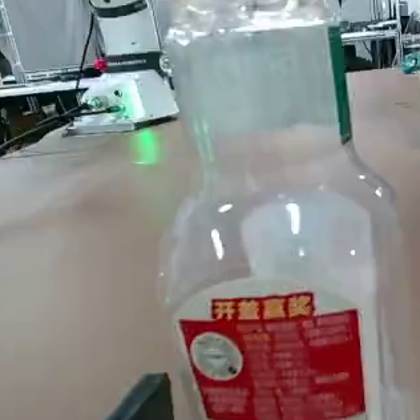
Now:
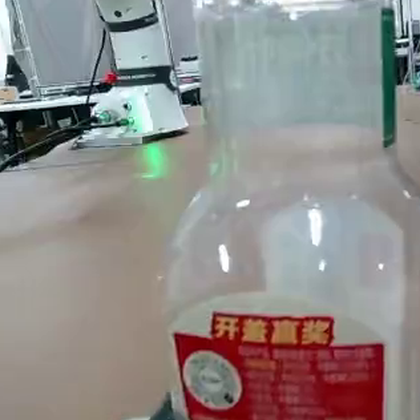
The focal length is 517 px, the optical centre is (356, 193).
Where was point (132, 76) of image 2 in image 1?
[122, 62]
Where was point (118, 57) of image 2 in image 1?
[108, 43]
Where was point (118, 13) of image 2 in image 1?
out of view
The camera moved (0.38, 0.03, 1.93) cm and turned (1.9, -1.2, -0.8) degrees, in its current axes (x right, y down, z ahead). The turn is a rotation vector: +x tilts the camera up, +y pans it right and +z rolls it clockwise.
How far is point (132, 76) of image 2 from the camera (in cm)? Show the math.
Match in image 1: (122, 62)
Lens distortion: small
With the camera's turn undone = (122, 62) rotated by (-1.9, 1.2, 0.8) degrees = (138, 78)
Disparity in x = 138 - 132 = 6 px, too small to triangulate
Estimated depth ~ 105.8 cm
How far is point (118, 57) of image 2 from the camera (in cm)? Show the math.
Match in image 1: (108, 43)
Lens distortion: small
With the camera's turn undone = (108, 43) rotated by (-1.9, 1.2, 0.8) degrees = (125, 59)
Disparity in x = 125 - 118 = 7 px, too small to triangulate
Estimated depth ~ 105.5 cm
